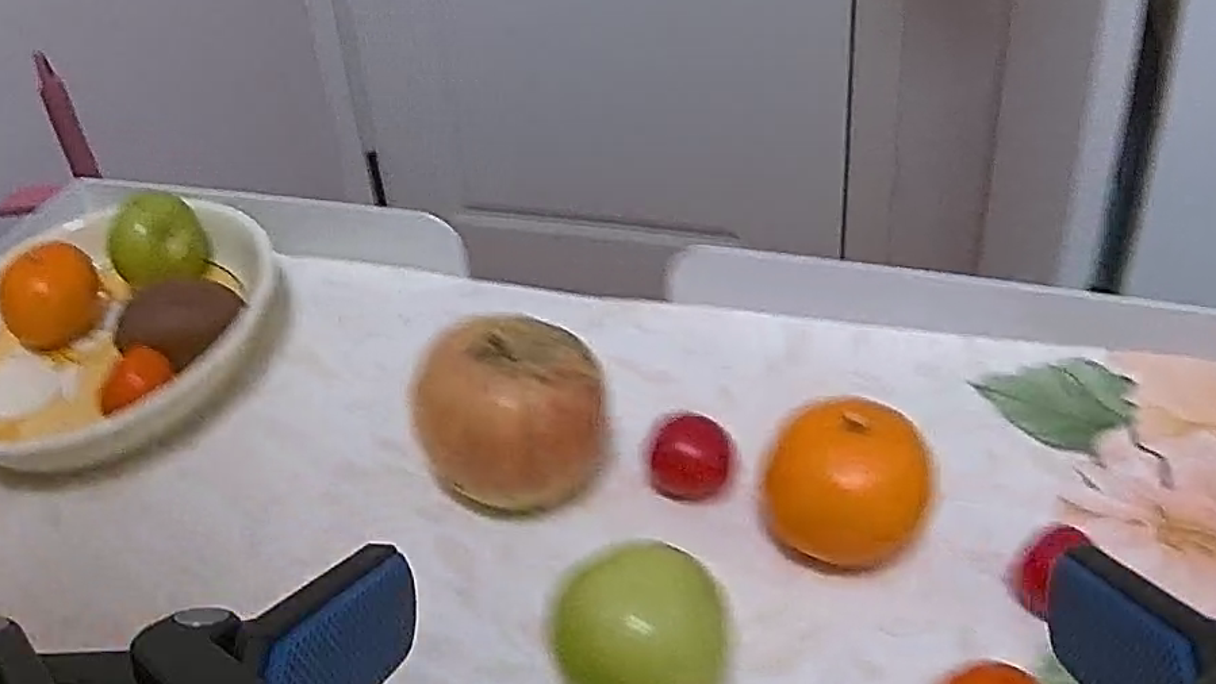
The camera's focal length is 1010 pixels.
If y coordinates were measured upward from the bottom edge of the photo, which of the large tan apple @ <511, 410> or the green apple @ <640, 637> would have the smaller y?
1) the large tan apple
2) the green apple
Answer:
2
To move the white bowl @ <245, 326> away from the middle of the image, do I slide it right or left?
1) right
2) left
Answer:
2
